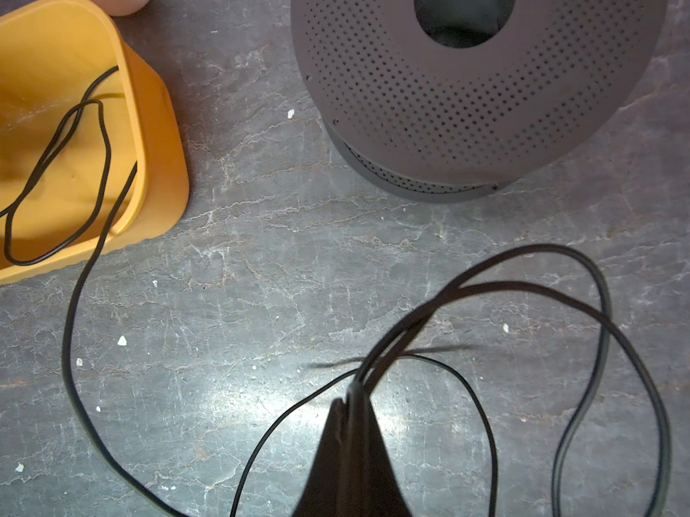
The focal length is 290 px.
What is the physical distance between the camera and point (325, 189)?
23.7cm

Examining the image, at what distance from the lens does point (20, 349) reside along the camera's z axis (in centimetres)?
27.9

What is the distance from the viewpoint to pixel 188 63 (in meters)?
0.250

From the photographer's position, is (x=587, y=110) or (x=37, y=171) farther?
(x=37, y=171)

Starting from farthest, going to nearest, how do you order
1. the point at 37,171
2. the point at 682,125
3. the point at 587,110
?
the point at 37,171
the point at 682,125
the point at 587,110

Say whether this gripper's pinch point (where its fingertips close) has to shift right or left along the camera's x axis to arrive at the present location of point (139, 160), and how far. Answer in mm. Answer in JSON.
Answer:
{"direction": "left", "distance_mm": 130}

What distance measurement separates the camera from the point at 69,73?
0.254m

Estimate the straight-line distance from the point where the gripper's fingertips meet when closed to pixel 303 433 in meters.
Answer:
0.174

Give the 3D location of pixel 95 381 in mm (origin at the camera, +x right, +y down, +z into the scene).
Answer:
(-227, 105, 268)

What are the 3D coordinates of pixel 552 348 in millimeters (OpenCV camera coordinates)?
(154, 63, 217)

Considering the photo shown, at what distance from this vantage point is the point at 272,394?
0.246 metres

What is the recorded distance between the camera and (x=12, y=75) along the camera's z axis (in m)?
0.241

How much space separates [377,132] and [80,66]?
0.281 meters

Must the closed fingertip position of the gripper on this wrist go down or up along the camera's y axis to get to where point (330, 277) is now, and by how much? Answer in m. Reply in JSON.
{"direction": "up", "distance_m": 0.034}

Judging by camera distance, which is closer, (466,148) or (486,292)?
(466,148)

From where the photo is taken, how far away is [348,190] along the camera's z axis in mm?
235

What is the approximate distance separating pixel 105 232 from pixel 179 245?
2.66 inches

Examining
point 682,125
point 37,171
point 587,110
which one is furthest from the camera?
point 37,171

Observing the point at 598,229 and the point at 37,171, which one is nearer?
the point at 598,229

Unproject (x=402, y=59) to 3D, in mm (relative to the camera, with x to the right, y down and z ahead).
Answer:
(33, -107, 164)

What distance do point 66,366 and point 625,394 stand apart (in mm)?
443

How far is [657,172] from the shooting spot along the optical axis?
0.672 feet

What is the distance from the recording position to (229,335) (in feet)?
0.821

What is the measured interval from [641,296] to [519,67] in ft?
0.583

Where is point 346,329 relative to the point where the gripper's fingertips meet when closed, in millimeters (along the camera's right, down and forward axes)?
(2, 6, 141)

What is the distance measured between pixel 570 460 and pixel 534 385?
0.056m

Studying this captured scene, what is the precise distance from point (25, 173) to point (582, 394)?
0.506 m
